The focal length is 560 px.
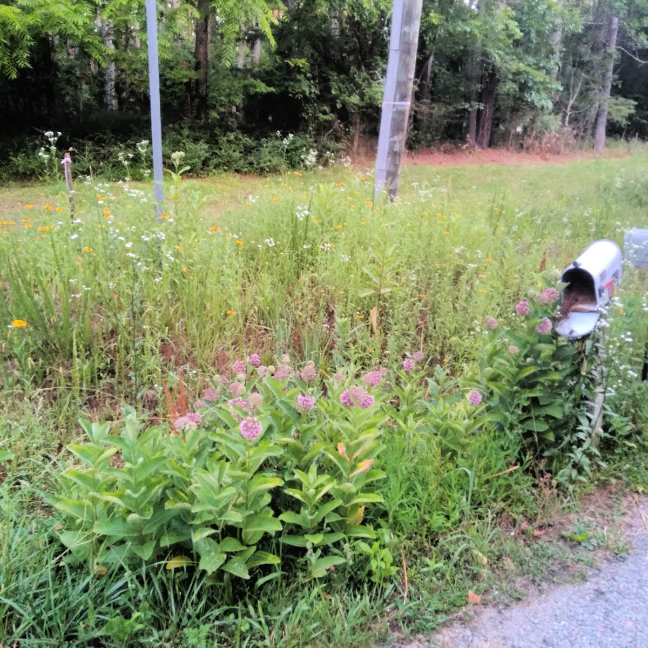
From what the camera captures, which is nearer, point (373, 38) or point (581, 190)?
point (581, 190)

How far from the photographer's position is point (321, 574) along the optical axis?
2000 mm

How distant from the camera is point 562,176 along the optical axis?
14.4 m

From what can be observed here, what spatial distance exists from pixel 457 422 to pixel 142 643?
152 centimetres

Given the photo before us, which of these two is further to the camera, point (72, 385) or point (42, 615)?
point (72, 385)

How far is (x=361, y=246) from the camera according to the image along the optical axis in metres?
4.86

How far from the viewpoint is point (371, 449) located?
2.20 m

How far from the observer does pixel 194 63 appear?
1435cm

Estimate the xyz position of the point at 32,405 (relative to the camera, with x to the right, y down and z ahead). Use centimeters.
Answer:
(-151, 42, 289)

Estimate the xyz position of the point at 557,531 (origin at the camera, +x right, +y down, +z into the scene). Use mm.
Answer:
(1061, 945, 2539)

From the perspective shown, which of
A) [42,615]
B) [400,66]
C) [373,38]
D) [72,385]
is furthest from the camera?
[373,38]

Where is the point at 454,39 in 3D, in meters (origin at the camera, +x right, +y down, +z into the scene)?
(4.74, -10.28, 20.17)

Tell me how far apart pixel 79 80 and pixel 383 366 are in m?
14.5

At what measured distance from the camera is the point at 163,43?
1125 centimetres

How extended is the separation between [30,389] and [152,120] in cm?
196

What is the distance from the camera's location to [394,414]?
2594mm

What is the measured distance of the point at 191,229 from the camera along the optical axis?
13.6 ft

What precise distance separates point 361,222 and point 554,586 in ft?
12.0

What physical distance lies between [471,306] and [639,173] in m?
12.4

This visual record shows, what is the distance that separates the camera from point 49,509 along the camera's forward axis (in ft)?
7.76

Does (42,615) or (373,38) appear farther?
(373,38)

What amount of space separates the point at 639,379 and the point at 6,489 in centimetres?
355

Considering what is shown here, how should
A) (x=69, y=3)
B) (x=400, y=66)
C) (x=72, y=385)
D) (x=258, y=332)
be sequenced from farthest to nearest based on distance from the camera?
(x=69, y=3) > (x=400, y=66) > (x=258, y=332) > (x=72, y=385)
